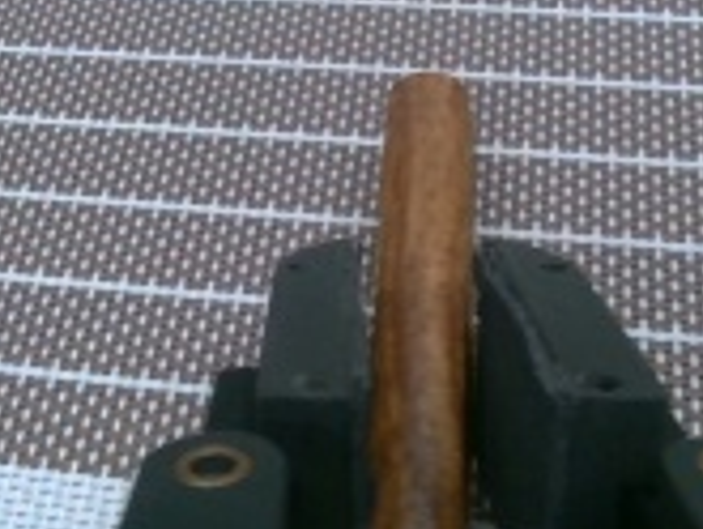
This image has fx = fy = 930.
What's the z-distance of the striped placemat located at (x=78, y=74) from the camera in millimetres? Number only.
138
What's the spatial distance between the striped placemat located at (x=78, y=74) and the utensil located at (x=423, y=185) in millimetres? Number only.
66
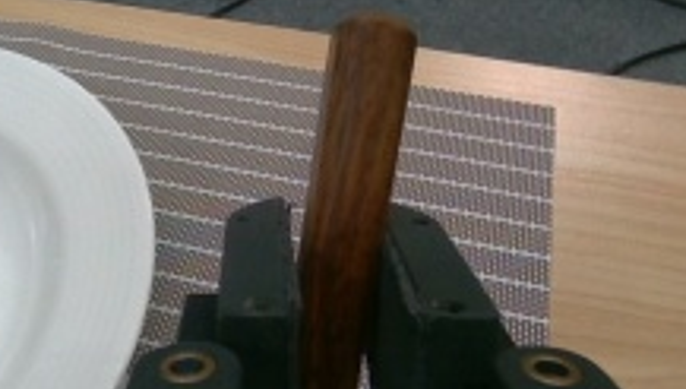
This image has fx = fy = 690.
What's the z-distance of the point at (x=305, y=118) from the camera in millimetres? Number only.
281
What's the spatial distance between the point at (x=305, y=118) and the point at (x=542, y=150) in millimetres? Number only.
93
